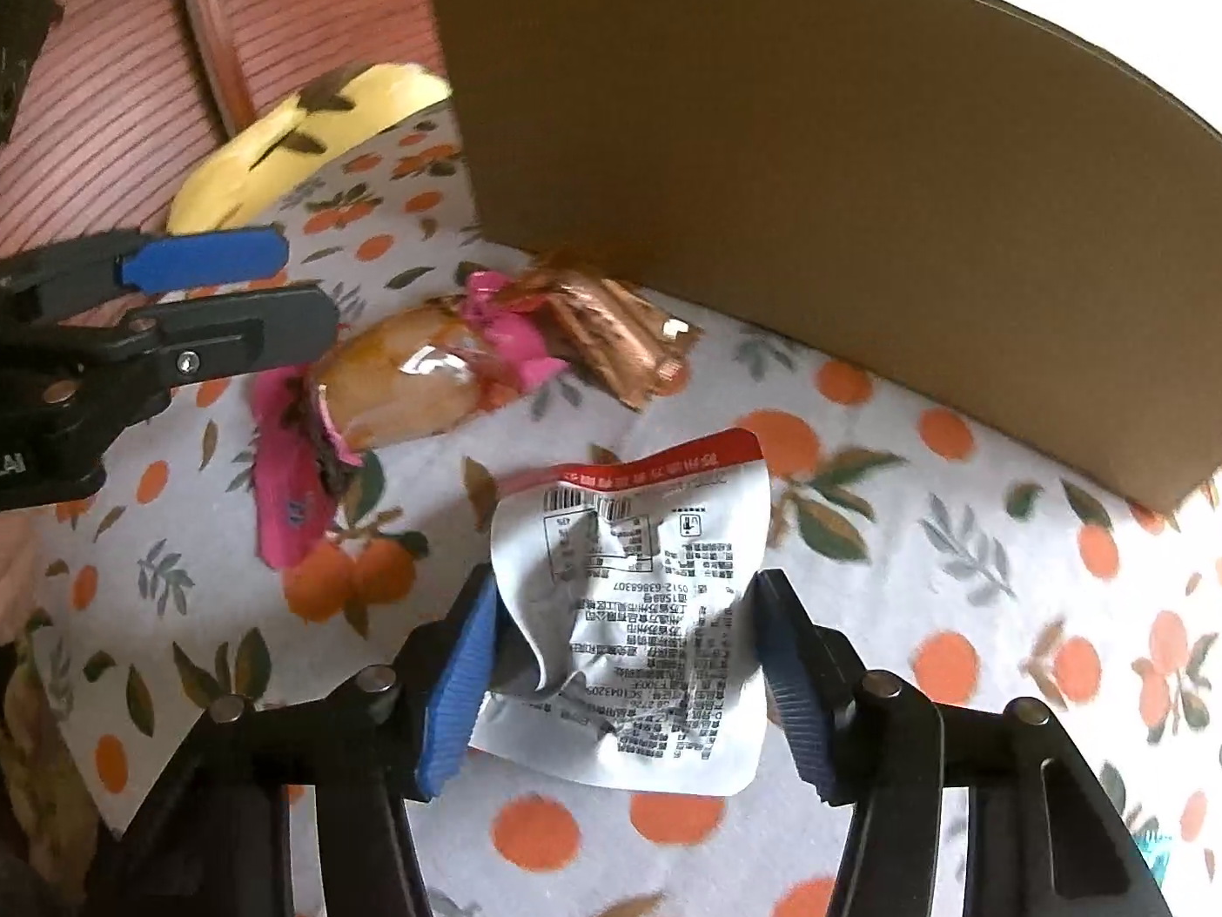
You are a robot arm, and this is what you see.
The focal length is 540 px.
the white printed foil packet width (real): 5 centimetres
